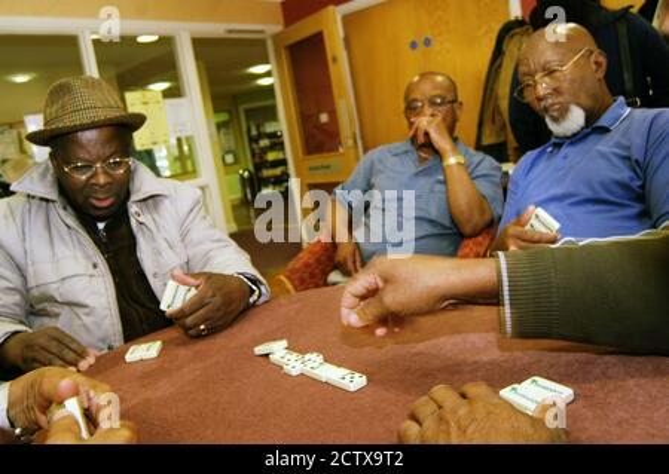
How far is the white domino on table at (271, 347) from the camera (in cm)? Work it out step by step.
Opposite edges: (253, 352), (288, 343)
Actual size ≈ 8.8 cm
Size in the image = √((288 - 253)² + (352 - 343)²) = 36 px
Focal length ≈ 520 px
Depth = focal length × actual size / size in the image = 520 × 8.8 / 36 = 127.1 cm
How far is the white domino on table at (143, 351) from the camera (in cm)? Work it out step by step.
Opposite edges: (124, 355), (161, 348)
Actual size ≈ 10.2 cm
Size in the image = √((161 - 124)² + (355 - 348)²) = 38 px
Depth = focal length × actual size / size in the image = 520 × 10.2 / 38 = 139.6 cm
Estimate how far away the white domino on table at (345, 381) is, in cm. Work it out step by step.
Opposite edges: (330, 375), (367, 384)
Actual size ≈ 7.3 cm
Size in the image = √((367 - 330)² + (384 - 375)²) = 38 px
Depth = focal length × actual size / size in the image = 520 × 7.3 / 38 = 99.9 cm
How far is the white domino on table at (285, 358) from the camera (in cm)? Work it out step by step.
Opposite edges: (268, 358), (302, 356)
Actual size ≈ 7.7 cm
Size in the image = √((302 - 268)² + (358 - 356)²) = 34 px
Depth = focal length × actual size / size in the image = 520 × 7.7 / 34 = 117.8 cm
